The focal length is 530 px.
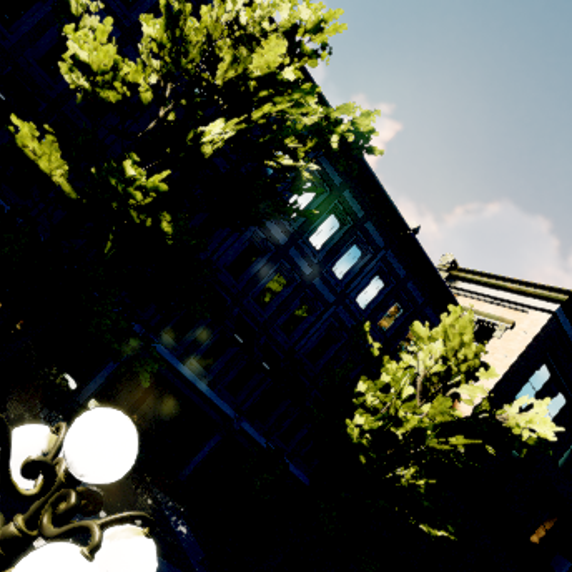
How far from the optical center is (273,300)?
19.6m

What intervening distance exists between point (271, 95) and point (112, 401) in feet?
37.1

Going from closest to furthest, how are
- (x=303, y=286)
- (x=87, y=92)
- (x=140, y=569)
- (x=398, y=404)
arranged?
(x=140, y=569) < (x=87, y=92) < (x=398, y=404) < (x=303, y=286)

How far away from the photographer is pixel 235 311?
18.7 metres

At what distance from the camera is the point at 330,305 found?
20.7m

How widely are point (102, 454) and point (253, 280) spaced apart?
17.2 metres

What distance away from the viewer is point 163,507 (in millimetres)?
16410

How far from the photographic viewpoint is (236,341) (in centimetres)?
1789

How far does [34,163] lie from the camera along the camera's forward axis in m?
8.40

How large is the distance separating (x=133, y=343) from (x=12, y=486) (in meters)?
9.84

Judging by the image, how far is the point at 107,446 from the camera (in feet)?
5.28

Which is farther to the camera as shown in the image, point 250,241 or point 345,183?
point 345,183

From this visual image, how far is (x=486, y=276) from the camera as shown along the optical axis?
23.3m

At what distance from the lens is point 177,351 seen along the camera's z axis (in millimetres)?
18031

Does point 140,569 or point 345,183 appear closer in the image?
point 140,569

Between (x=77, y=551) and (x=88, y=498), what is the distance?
381mm

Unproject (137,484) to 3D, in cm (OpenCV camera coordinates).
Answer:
(-462, 616, 1579)

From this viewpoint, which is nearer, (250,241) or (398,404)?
(398,404)

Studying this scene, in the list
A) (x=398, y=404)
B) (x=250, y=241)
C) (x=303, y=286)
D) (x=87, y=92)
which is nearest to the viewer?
(x=87, y=92)

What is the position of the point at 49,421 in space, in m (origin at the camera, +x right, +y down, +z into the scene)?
(-6.62, 3.80, 14.06)

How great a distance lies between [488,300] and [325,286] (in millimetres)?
7143

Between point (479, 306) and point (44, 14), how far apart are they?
746 inches

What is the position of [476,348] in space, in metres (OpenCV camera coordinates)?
(4.98, 1.70, 14.71)
